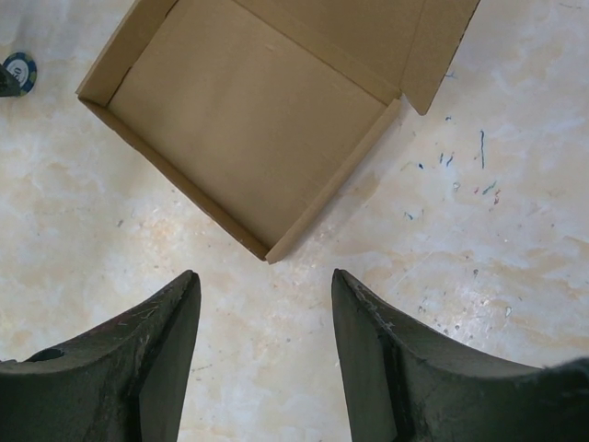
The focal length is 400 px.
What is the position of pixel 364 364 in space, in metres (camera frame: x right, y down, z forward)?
(0.017, 0.036, 0.099)

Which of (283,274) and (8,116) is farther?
(8,116)

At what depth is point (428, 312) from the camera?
10.34 inches

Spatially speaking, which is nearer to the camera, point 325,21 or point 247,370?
point 325,21

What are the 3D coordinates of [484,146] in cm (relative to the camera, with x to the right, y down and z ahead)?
(12.1, -4.7, 25.9)

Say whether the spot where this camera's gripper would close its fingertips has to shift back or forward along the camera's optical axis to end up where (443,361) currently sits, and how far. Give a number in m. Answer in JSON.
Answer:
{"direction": "back", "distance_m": 0.078}

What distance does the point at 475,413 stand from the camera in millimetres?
51

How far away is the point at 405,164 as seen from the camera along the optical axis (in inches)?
10.62

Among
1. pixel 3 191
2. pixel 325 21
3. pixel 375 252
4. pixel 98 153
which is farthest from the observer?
pixel 3 191

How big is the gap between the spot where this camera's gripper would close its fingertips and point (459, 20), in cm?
12.0

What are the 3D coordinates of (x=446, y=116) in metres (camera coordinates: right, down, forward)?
(0.100, -0.068, 0.265)

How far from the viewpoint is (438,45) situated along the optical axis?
17.6 cm

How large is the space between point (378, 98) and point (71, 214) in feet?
0.867

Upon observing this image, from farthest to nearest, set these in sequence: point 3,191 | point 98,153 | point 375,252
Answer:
1. point 3,191
2. point 98,153
3. point 375,252

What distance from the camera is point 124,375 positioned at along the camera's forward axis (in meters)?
0.070

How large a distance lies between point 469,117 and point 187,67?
0.688 ft

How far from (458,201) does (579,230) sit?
0.070 m

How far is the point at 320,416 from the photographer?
10.83 inches

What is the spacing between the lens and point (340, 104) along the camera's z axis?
0.920 ft

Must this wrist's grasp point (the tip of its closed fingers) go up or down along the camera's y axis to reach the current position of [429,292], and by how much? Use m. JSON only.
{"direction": "down", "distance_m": 0.025}

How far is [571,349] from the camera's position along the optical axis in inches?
9.60

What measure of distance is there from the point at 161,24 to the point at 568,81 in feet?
0.956

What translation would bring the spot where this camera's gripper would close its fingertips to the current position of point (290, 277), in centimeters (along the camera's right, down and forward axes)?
(0.8, 1.9, 13.6)

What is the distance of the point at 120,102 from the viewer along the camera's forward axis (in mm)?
320

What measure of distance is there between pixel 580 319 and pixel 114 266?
32.7 centimetres

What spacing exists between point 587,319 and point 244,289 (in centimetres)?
21.8

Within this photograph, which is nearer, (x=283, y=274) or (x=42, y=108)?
(x=283, y=274)
